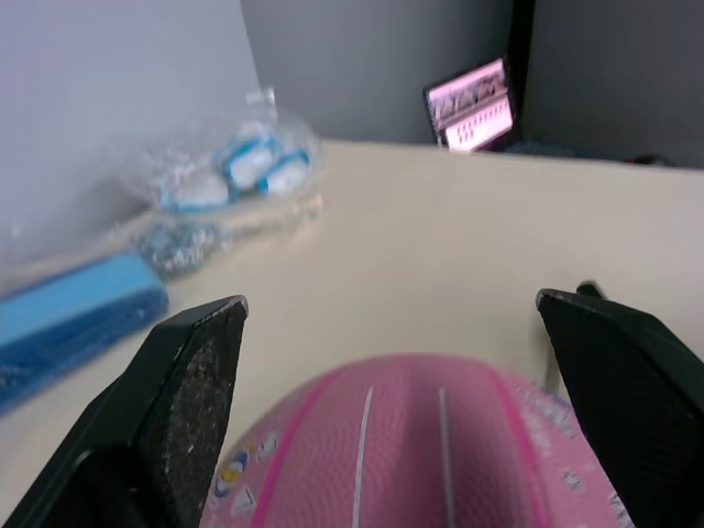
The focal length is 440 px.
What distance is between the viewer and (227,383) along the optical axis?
0.09 meters

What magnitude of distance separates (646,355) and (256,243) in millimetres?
432

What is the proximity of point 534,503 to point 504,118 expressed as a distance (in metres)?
1.01

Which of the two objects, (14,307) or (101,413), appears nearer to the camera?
(101,413)

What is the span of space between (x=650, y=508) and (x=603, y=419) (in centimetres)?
1.5

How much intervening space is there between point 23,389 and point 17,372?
15mm

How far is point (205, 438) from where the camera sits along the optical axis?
74 millimetres

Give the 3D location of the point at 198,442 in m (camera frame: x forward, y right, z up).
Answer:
(0.071, -0.025, -0.030)

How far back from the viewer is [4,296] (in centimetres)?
36.2

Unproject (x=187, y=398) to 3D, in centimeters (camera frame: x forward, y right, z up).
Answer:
(6.8, -2.6, -2.2)

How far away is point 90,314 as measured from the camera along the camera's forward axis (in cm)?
36.6

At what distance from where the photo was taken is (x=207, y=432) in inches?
2.96

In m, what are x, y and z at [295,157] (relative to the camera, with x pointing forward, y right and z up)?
(0.575, -0.075, 0.137)

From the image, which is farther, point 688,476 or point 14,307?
point 14,307

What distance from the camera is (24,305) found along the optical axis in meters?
0.35

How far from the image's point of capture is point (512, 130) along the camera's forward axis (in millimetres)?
1006

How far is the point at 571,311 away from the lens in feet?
0.29

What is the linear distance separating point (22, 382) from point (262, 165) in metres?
0.34

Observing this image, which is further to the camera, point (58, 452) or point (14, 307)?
point (14, 307)

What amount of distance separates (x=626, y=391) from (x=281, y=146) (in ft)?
1.80

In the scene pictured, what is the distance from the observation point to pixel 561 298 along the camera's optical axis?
0.10 meters
